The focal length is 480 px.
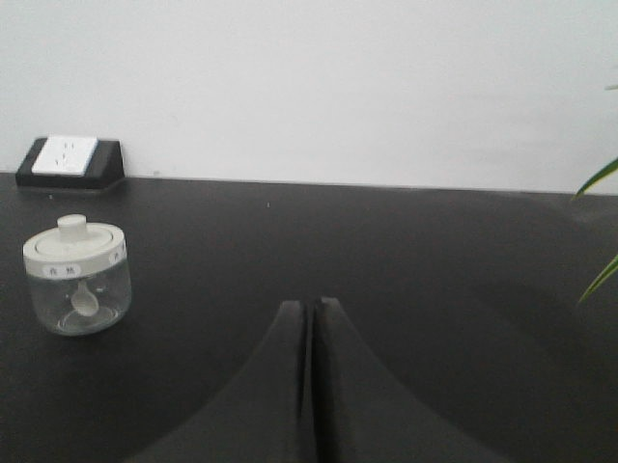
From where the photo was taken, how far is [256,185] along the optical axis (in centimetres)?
84.9

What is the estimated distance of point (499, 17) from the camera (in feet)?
2.505

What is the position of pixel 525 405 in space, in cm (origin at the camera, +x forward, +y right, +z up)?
(36.0, 16.3, -14.3)

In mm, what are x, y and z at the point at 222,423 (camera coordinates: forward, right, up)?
(71, -13, -31)

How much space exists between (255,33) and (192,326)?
0.528 metres

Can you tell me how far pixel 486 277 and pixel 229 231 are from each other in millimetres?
334

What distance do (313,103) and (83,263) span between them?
20.73 inches

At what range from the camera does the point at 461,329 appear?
0.450 m

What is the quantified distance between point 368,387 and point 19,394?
0.373 m

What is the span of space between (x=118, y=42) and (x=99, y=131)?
0.161 metres

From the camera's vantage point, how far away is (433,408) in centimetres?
35.4

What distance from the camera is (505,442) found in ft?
1.073

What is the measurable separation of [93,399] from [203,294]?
0.528 ft

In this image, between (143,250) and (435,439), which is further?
(143,250)

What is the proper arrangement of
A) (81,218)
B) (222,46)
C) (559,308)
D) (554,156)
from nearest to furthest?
(81,218)
(559,308)
(222,46)
(554,156)

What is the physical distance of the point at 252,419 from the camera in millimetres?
70

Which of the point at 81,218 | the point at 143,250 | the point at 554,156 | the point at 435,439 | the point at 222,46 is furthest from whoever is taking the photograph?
the point at 554,156

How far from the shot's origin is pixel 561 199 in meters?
0.832

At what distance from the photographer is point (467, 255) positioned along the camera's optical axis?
60.5 centimetres

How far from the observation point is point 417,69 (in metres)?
0.798

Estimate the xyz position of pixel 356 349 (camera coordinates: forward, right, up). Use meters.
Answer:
(0.093, 0.009, -0.026)

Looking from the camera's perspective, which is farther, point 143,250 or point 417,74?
point 417,74
